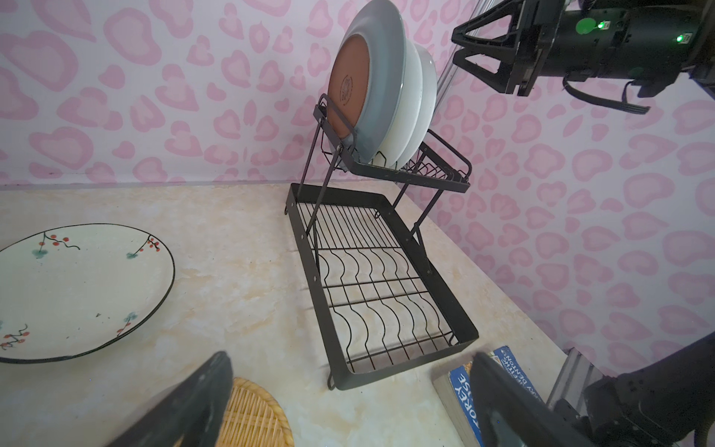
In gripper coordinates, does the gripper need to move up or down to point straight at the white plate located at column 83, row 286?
down

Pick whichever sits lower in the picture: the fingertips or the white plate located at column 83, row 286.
The fingertips.

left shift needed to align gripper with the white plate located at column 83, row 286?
Yes.

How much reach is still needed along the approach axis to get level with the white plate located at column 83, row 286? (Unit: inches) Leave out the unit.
8

